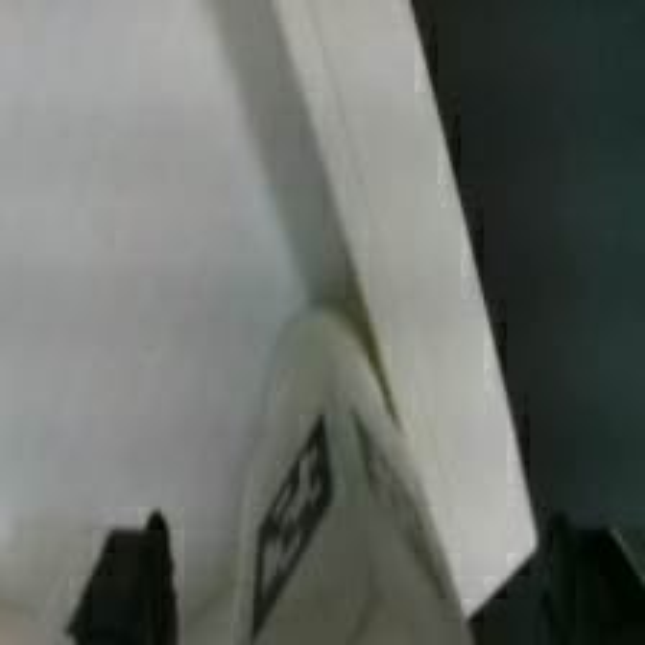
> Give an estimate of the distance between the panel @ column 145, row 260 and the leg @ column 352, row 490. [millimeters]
90 mm
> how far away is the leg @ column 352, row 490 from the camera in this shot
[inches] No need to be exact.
3 in
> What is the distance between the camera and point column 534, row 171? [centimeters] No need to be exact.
15 cm
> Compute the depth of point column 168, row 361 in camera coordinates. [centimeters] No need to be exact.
14 cm
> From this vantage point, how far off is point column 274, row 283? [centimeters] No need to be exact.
14 cm
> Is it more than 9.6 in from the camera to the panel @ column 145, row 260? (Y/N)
N
